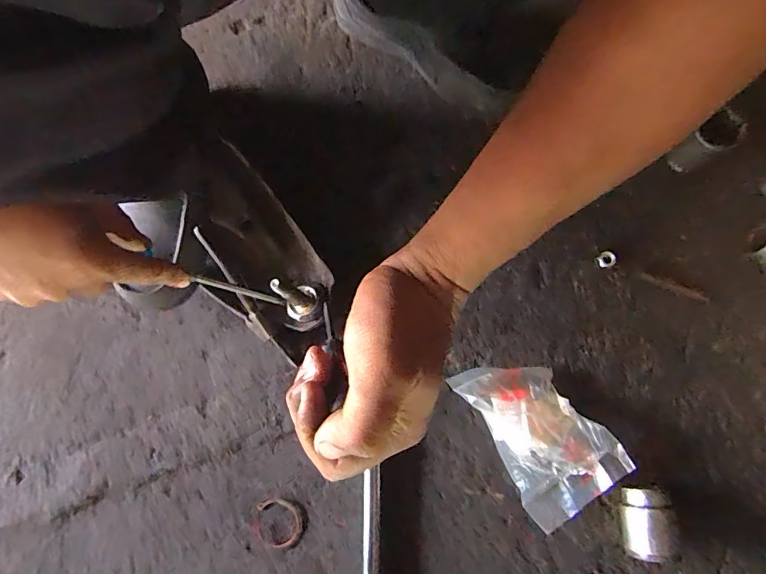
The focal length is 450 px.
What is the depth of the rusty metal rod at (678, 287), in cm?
49.2
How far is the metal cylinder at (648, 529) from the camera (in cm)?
41.7
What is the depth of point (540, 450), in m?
0.42
